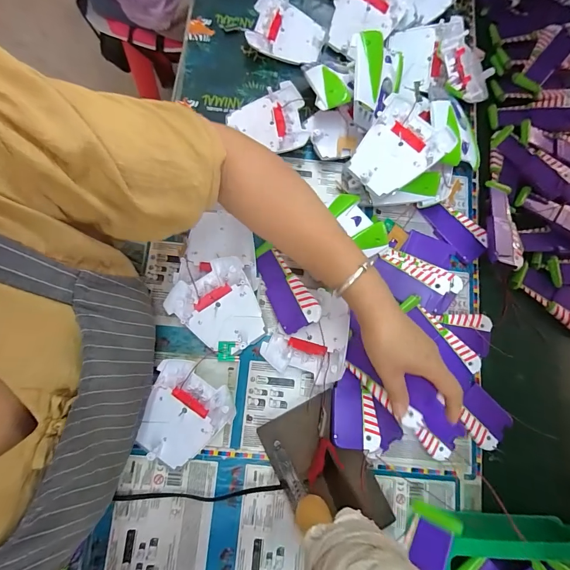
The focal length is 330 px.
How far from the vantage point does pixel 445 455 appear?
38.9 cm

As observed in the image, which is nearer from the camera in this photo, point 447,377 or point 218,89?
point 447,377

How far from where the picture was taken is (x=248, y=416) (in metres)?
0.404

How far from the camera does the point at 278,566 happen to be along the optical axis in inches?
14.67

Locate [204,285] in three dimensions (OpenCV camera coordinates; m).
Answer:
(-0.099, 0.001, 0.410)

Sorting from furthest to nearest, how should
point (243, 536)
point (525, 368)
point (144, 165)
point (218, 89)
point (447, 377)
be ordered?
point (218, 89)
point (525, 368)
point (243, 536)
point (447, 377)
point (144, 165)

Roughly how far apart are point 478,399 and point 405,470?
0.402 feet

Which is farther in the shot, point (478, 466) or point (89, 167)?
point (478, 466)

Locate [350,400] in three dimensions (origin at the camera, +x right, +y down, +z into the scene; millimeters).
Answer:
(77, 136, 392)

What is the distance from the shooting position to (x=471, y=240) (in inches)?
17.55

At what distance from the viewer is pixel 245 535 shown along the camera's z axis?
0.377 meters

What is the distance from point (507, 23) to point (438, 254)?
410mm

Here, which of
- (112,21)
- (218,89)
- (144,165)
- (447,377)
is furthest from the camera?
(112,21)

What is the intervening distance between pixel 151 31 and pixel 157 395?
827mm

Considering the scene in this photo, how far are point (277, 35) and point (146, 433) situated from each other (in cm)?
55.8

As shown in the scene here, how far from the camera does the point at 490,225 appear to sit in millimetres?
443

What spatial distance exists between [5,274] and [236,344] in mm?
248

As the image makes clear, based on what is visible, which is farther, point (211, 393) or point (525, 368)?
point (525, 368)

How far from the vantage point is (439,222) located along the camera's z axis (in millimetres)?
454

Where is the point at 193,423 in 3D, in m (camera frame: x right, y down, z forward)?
(-0.104, 0.159, 0.383)

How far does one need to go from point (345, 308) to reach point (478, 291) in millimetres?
194

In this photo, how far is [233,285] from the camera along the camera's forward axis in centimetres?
40.5

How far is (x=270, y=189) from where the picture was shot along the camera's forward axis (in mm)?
307
